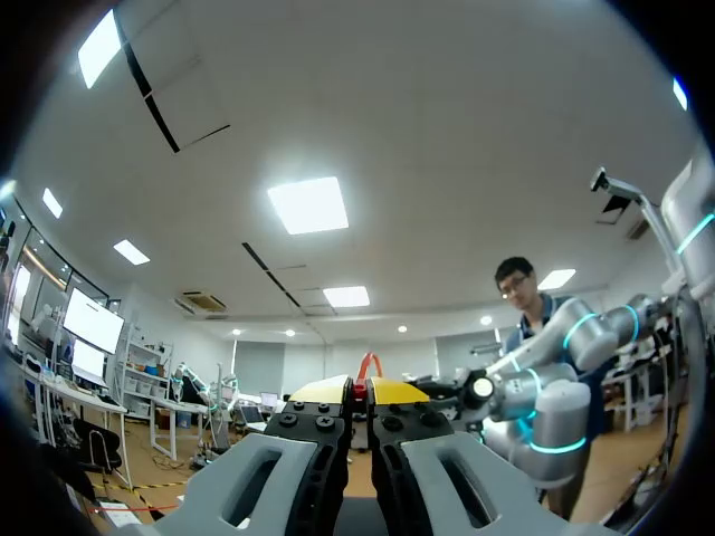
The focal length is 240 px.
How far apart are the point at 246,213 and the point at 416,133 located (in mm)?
1608

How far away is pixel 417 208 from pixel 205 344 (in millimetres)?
5756

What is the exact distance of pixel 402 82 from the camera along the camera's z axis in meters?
1.014

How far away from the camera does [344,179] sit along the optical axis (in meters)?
1.708

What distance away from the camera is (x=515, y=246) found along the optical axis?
8.100 feet

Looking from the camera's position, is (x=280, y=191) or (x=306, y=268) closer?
(x=280, y=191)

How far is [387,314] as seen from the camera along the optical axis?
406.9cm

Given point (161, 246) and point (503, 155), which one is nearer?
point (503, 155)

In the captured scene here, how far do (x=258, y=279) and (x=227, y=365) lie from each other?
418.3 centimetres

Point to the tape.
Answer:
(361, 388)

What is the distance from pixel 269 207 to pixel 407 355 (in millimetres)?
4468

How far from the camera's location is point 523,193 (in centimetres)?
173.0

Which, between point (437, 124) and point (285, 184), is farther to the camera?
point (285, 184)

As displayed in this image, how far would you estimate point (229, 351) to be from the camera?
18.827ft

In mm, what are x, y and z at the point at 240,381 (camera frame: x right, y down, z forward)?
(-3310, 2837, 5351)

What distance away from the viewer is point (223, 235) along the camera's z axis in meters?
2.186

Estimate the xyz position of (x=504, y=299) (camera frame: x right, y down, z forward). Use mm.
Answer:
(2656, 434, 3871)

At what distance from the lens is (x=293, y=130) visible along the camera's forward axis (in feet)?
4.272
